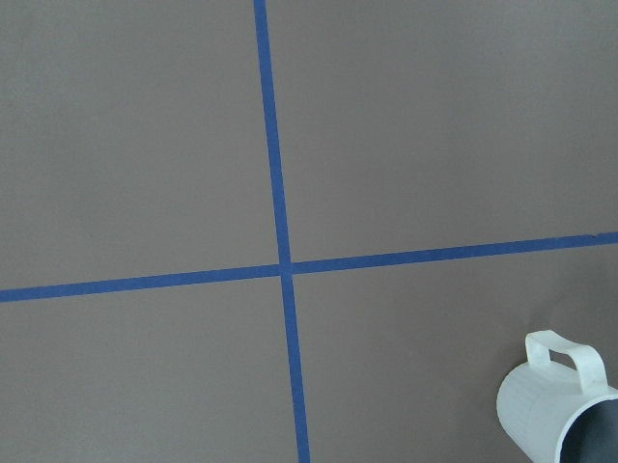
I'd like the distance from the camera to the spot at (404,173).
1) 24.5 centimeters 2) 59.8 centimeters 3) 15.7 centimeters 4) 38.3 centimeters
Answer:
4
Now find how far the spot at (427,49) is from the spot at (386,208).
1) 14.0 centimeters 2) 20.2 centimeters 3) 29.0 centimeters 4) 41.7 centimeters
Answer:
1
I'd like to know the distance between the spot at (164,430) and the spot at (408,243).
1) 26.1 centimeters 2) 5.9 centimeters 3) 12.4 centimeters
Answer:
1
If I'm looking through this camera, how far away is the spot at (164,430)?
1) 125.0 centimeters 2) 68.8 centimeters 3) 37.9 centimeters
Answer:
3
Range to the spot at (427,49)?
1) 38.3 centimeters 2) 18.0 centimeters
Answer:
1
Distance of the spot at (408,243) from the lens?
1) 38.3 centimeters 2) 21.6 centimeters 3) 68.1 centimeters 4) 12.2 centimeters
Answer:
1
Please report the distance between the lens and the spot at (386,208).
1) 38.3 centimeters 2) 25.5 centimeters
Answer:
1
